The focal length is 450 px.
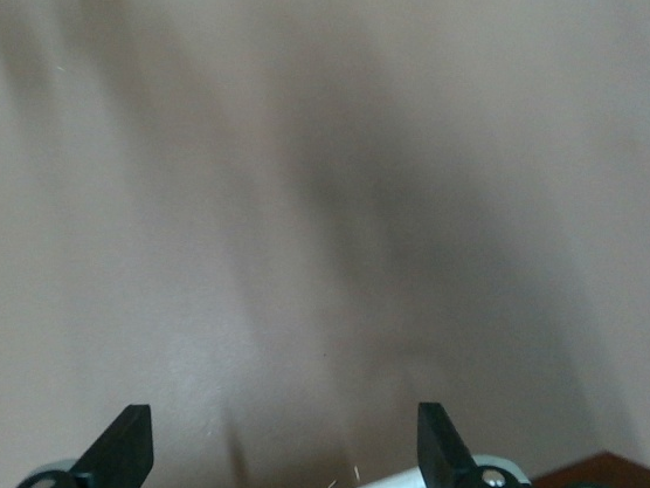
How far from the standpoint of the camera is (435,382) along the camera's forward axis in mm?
341

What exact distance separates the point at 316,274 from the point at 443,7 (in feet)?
0.823

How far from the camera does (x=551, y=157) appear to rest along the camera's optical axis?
1.225ft

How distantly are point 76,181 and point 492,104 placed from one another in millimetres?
336

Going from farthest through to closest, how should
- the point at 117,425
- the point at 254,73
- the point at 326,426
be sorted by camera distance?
the point at 254,73
the point at 326,426
the point at 117,425

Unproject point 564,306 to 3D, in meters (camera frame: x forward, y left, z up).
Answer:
(0.357, -0.187, -0.049)

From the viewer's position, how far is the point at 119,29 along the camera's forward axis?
35.6 centimetres

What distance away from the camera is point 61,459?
312mm

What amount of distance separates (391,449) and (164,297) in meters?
0.201

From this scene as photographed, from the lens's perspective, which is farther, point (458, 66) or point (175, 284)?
point (458, 66)

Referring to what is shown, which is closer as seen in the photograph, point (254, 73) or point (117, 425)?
point (117, 425)

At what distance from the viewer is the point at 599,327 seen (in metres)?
0.357

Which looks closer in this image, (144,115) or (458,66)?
(144,115)

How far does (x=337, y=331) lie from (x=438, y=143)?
170 mm

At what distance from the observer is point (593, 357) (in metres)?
0.353

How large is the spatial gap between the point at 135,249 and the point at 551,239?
324 mm

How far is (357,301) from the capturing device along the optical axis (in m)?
0.345

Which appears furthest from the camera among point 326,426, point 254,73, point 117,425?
point 254,73

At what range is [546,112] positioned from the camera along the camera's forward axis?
0.378m

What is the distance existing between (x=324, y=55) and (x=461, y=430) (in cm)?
31.1

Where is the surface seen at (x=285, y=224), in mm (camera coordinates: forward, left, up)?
(348, 30, 15)

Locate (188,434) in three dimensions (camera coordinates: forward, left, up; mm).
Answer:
(322, 98, -137)

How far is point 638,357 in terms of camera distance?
1.167 ft
